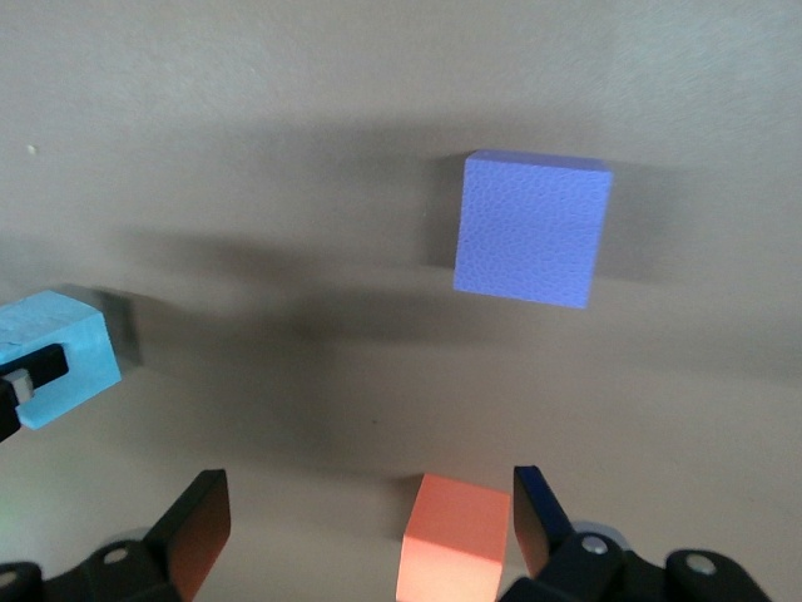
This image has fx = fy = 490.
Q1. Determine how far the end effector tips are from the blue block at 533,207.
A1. about 4.9 inches

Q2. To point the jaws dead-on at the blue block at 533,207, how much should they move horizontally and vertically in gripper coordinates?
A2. 2.6 inches to the right, then 3.7 inches up

